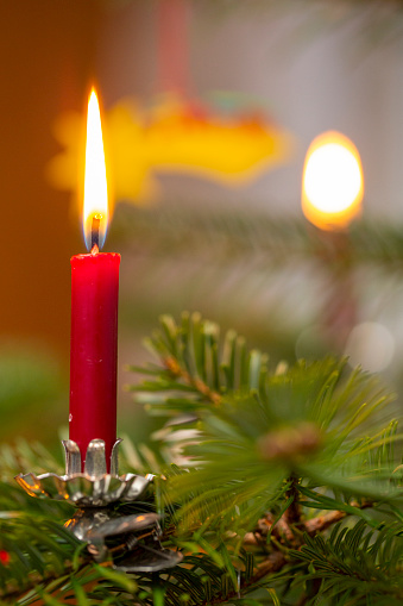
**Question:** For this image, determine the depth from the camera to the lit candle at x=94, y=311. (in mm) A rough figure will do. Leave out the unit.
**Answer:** 245

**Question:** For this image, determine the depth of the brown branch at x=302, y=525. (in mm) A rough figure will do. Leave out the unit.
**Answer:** 260

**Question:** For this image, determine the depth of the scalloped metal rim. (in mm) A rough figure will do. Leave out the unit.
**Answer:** 233

